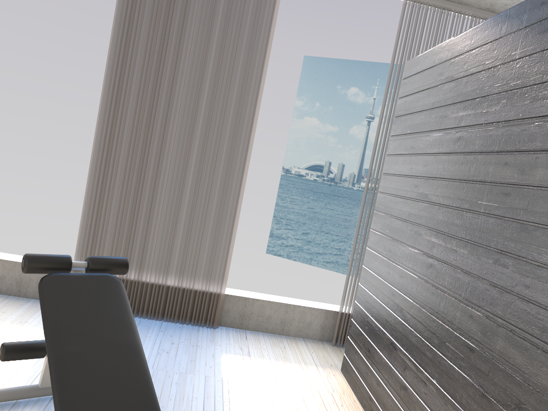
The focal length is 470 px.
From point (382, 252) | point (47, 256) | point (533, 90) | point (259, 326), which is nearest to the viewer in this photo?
point (533, 90)

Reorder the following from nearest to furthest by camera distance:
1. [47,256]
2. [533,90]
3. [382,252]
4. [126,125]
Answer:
1. [533,90]
2. [47,256]
3. [382,252]
4. [126,125]

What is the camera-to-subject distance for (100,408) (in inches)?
63.2

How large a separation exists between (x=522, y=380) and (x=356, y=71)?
33.1 meters

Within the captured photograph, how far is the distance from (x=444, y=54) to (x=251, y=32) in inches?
58.2

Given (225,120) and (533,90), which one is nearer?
(533,90)

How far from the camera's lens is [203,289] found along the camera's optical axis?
359 cm

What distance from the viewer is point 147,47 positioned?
11.1 ft

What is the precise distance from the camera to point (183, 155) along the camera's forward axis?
3.50 meters

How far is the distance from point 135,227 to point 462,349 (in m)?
2.40

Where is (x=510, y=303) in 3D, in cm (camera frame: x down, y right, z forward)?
(34, 84, 168)

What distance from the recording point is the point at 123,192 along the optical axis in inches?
136

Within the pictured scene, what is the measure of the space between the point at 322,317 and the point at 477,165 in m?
2.11

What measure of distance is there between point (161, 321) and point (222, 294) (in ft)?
1.62

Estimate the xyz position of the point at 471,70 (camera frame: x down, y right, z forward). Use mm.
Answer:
(-637, 936, 2247)

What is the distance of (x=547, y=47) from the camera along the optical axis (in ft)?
5.67

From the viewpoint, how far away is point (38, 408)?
7.14ft

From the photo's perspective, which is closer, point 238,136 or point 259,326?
point 238,136

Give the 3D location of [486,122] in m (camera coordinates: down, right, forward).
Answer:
(-0.36, 0.91, 2.04)

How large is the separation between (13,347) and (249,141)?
6.69 ft

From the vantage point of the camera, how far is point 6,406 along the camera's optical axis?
84.3 inches

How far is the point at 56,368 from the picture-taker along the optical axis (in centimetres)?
164
